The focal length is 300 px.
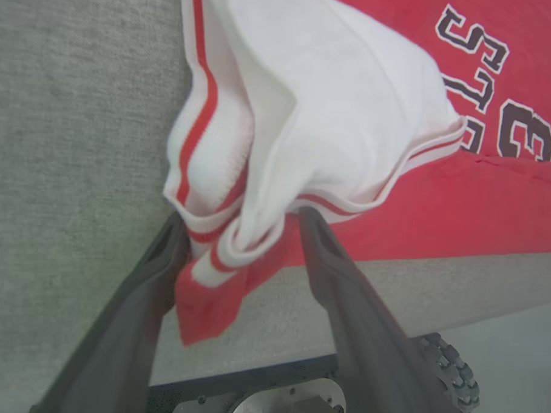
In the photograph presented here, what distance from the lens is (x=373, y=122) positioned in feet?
0.36

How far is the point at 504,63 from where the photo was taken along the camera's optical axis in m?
0.20

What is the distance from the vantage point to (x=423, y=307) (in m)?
0.20

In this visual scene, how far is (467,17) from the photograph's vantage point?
181 millimetres

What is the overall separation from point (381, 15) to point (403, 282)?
151 millimetres

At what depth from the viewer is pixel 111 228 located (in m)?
0.11

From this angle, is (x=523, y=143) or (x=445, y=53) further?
(x=523, y=143)

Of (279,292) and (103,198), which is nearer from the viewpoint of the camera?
(103,198)

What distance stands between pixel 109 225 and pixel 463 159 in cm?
18.9

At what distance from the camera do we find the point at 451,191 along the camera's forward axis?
17.6 cm

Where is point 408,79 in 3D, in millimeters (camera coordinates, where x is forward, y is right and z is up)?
(119, 52, 51)

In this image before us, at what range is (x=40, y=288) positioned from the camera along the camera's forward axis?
0.10 meters

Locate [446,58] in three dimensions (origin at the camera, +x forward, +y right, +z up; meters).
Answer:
(0.175, 0.100, 0.087)

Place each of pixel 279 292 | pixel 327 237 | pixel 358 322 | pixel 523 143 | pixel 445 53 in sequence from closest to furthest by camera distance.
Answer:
pixel 358 322, pixel 327 237, pixel 279 292, pixel 445 53, pixel 523 143

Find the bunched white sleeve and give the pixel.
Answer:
(321,108)

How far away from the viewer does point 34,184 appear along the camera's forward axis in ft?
0.32

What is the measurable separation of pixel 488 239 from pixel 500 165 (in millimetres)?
50

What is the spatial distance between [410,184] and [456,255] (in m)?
0.08
